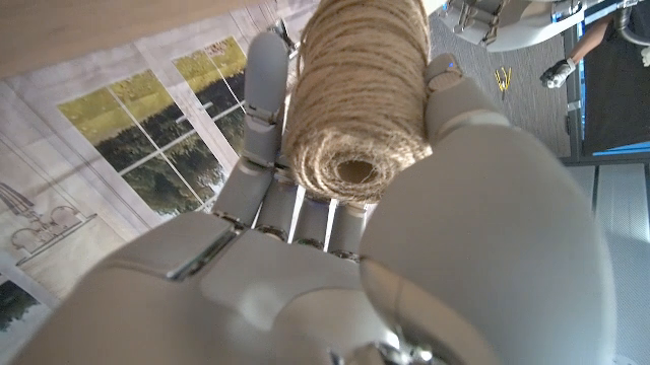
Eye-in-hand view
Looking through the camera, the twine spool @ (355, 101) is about 79 mm away.
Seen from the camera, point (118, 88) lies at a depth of 413 mm.
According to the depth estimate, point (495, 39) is 319 mm from the camera.
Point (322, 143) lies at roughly 82 mm from the camera.
